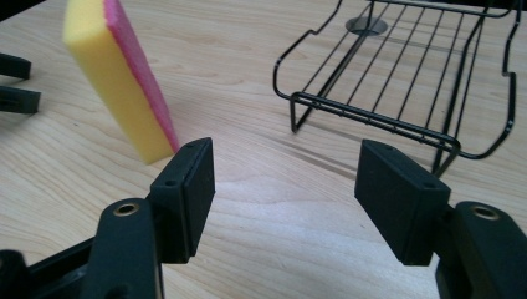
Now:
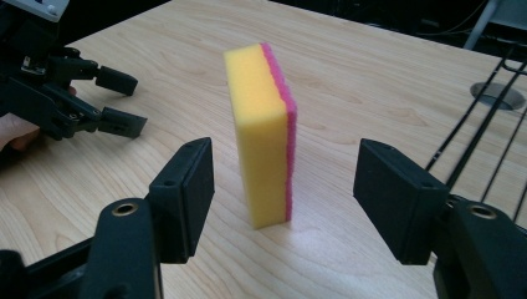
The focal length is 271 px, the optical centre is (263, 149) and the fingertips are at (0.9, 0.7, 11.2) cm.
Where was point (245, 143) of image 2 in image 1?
[84, 64]
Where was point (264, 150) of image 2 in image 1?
[106, 70]
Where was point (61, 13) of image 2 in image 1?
out of view
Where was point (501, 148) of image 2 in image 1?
[365, 65]
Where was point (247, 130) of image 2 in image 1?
[77, 49]
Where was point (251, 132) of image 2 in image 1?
[82, 51]
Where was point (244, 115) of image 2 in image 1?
[70, 35]
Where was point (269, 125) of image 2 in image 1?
[95, 41]
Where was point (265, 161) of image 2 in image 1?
[114, 83]
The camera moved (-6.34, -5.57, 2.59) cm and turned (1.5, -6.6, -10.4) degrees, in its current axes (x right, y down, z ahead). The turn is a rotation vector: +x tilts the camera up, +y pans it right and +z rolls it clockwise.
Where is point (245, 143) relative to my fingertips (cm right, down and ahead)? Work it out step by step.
In image 1: (84, 64)
Lens distortion: small
Corrected for the turn = (84, 64) rotated by (-1.5, 6.6, 10.4) degrees = (143, 51)
Disparity in x = 143 - 245 = -102 px
Pixels from centre = 143 - 263 = -120 px
Depth = (focal length · move right - pixels from centre · move ahead) / disparity = (271 · (-6.34) - (-120) · 2.59) / (-102) = (-1718.14 - (-310.8)) / (-102) = -1407.34 / (-102) = 13.8 cm
Right of the camera = (x - centre x) · depth / focal length = (245 - 263) · 13.8 / 271 = -0.9 cm
Down from the camera = (y - centre y) · depth / focal length = (143 - 149) · 13.8 / 271 = -0.3 cm
From the fingertips = (right, down, depth) - fingertips = (-0.9, -0.3, 13.8) - (0.9, 0.7, 11.2) = (-1.8, -1.0, 2.6) cm
Would closing now pinch that exact spot? no
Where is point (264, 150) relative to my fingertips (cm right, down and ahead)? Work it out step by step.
In image 1: (106, 70)
Lens distortion: small
Corrected for the turn = (106, 70) rotated by (-1.5, 6.6, 10.4) degrees = (161, 59)
Disparity in x = 161 - 264 = -103 px
Pixels from centre = 161 - 263 = -102 px
Depth = (focal length · move right - pixels from centre · move ahead) / disparity = (271 · (-6.34) - (-102) · 2.59) / (-103) = (-1718.14 - (-264.18)) / (-103) = -1453.96 / (-103) = 14.1 cm
Right of the camera = (x - centre x) · depth / focal length = (264 - 263) · 14.1 / 271 = 0.1 cm
Down from the camera = (y - centre y) · depth / focal length = (150 - 149) · 14.1 / 271 = 0.1 cm
From the fingertips = (right, down, depth) - fingertips = (0.1, 0.1, 14.1) - (0.9, 0.7, 11.2) = (-0.8, -0.6, 2.9) cm
Would closing now pinch that exact spot? no
